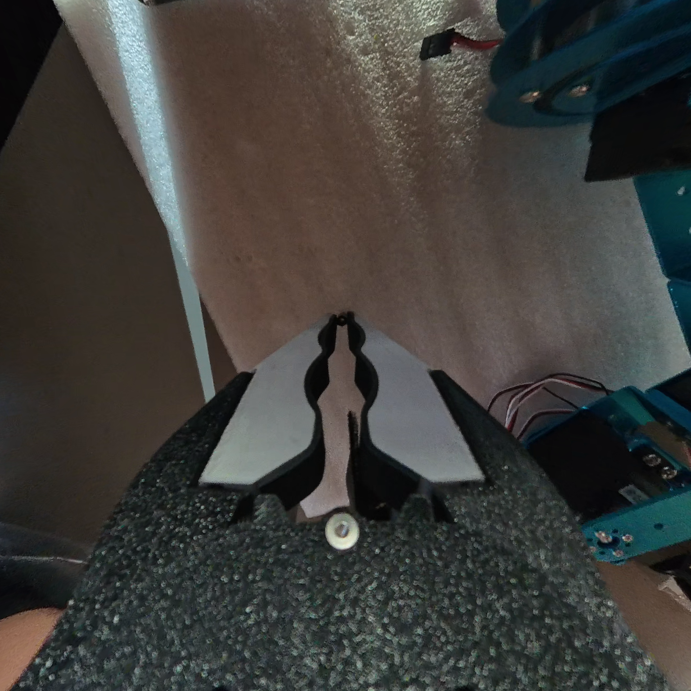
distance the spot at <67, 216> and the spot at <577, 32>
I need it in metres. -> approx 0.234 m
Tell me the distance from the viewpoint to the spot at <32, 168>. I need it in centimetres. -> Maybe 16.0 cm.
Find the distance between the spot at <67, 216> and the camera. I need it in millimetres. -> Somewhere near 164 mm.
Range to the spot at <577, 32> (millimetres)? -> Roughly 72 mm from the viewpoint.
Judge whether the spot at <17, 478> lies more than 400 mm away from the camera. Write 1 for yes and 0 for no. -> 0
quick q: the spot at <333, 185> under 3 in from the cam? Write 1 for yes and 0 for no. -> 0
